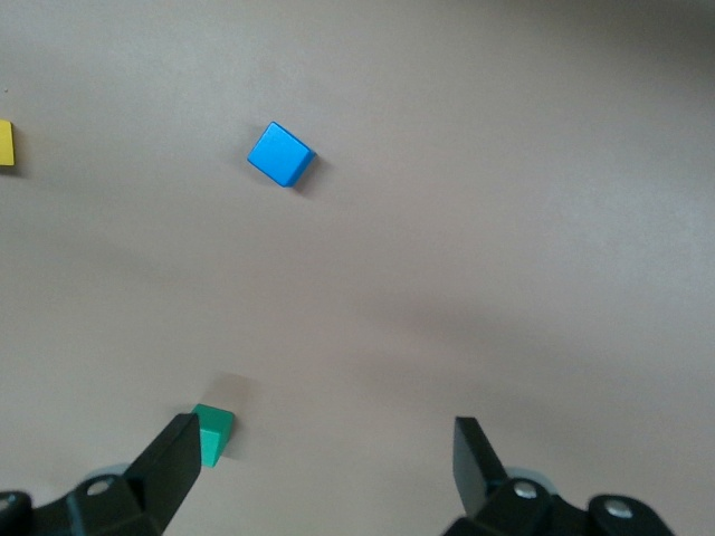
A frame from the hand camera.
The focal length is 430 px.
straight-line distance the spot at (385, 337) to the spot at (236, 441) (meters): 0.245
the spot at (620, 367) depth (from camera) (meters): 0.539
the spot at (236, 441) depth estimate (meters): 0.570
the spot at (546, 194) → the spot at (63, 160) length (meters): 0.567
depth reading for the spot at (546, 194) (meters): 0.499
range to the spot at (63, 160) (meters): 0.503
